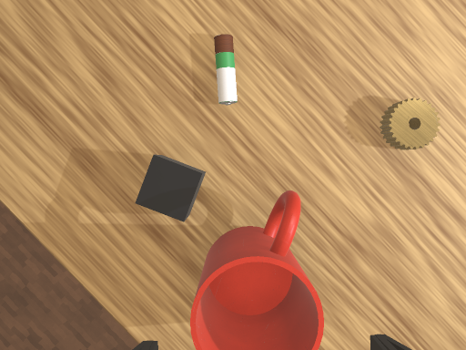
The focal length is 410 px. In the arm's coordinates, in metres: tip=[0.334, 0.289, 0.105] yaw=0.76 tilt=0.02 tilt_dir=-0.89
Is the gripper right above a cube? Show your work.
Cube: pixel (170, 187)
Where the gripper would land: (248, 252)
Error right in the image ≈ -0.054 m
Error up in the image ≈ 0.054 m
Image right, in the arm's axes = (cos(yaw), sin(yaw)) = (cos(0.76), sin(0.76)) = (0.725, 0.689)
Image up, in the arm's axes = (-sin(yaw), cos(yaw)) = (-0.689, 0.725)
Move = error right × image right + error up × image up = -0.054 × (0.725, 0.689) + 0.054 × (-0.689, 0.725) = (-0.076, 0.002) m
New position = tip + move = (0.334, 0.289) + (-0.076, 0.002) = (0.258, 0.291) m
Length of the move = √((-0.076)² + 0.002²) = 0.076 m
Lined up (within 0.02 m)? 0.076 ≥ 0.02, so no
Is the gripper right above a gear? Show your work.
Gear: pixel (418, 122)
Where the gripper would land: (248, 252)
Error right in the image ≈ 0.128 m
Error up in the image ≈ 0.097 m
Image right, in the arm's axes = (cos(yaw), sin(yaw)) = (cos(0.76), sin(0.76)) = (0.725, 0.689)
Image up, in the arm's axes = (-sin(yaw), cos(yaw)) = (-0.689, 0.725)
Move = error right × image right + error up × image up = 0.128 × (0.725, 0.689) + 0.097 × (-0.689, 0.725) = (0.026, 0.159) m
New position = tip + move = (0.334, 0.289) + (0.026, 0.159) = (0.360, 0.448) m
Length of the move = √(0.026² + 0.159²) = 0.161 m
Lined up (within 0.02 m)? 0.161 ≥ 0.02, so no
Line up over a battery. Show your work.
Battery: pixel (225, 69)
Where the gripper would land: (248, 252)
Error right in the image ≈ -0.015 m
Error up in the image ≈ 0.140 m
Image right, in the arm's axes = (cos(yaw), sin(yaw)) = (cos(0.76), sin(0.76)) = (0.725, 0.689)
Image up, in the arm's axes = (-sin(yaw), cos(yaw)) = (-0.689, 0.725)
Move = error right × image right + error up × image up = -0.015 × (0.725, 0.689) + 0.140 × (-0.689, 0.725) = (-0.107, 0.091) m
New position = tip + move = (0.334, 0.289) + (-0.107, 0.091) = (0.227, 0.380) m
Length of the move = √((-0.107)² + 0.091²) = 0.140 m
Already lined up (within 0.02 m)? 0.140 ≥ 0.02, so no
